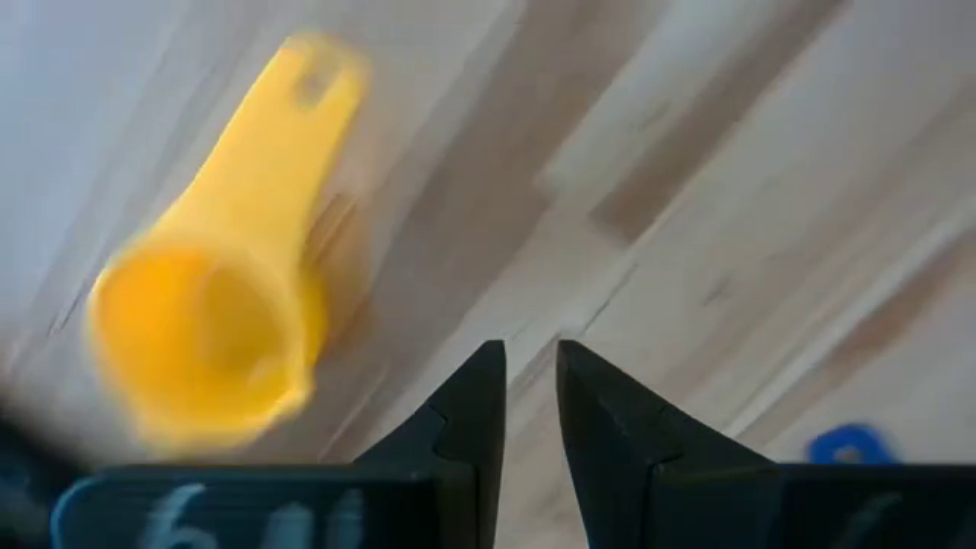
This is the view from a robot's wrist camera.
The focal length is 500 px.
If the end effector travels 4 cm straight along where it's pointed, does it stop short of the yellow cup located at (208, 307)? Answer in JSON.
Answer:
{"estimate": true}
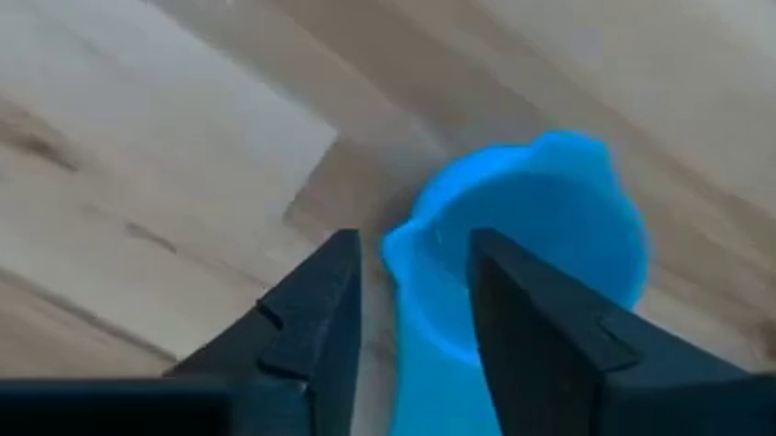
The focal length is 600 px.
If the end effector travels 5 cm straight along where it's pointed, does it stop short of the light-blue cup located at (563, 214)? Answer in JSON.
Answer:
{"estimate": false}
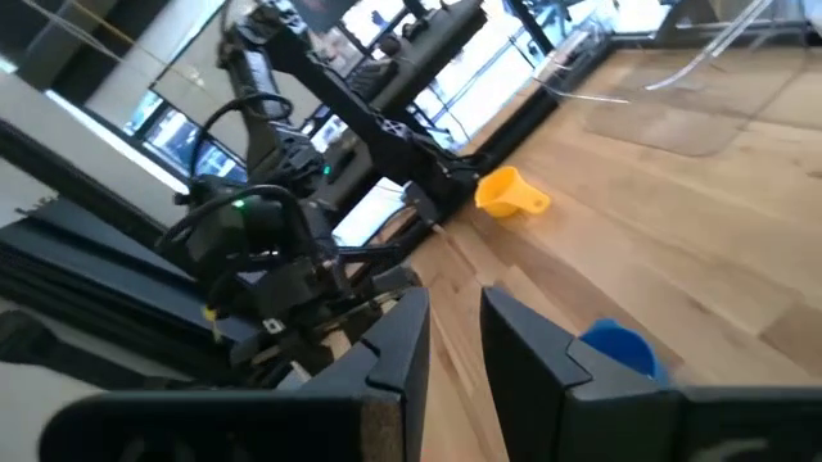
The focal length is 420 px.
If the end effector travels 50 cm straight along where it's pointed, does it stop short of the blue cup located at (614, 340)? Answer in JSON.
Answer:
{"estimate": false}
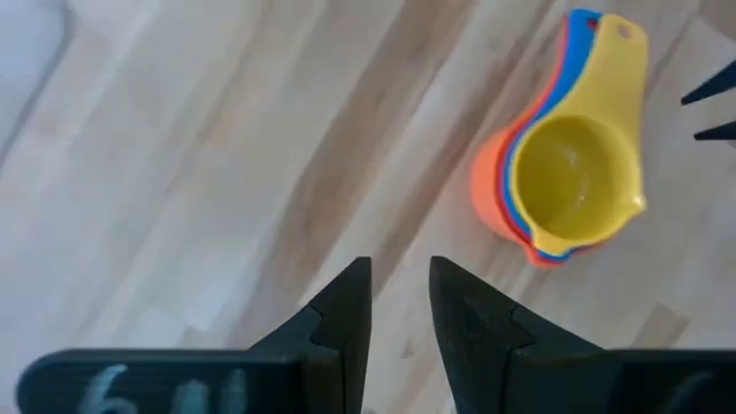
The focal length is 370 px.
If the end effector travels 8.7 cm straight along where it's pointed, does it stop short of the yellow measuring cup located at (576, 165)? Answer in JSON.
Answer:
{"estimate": true}
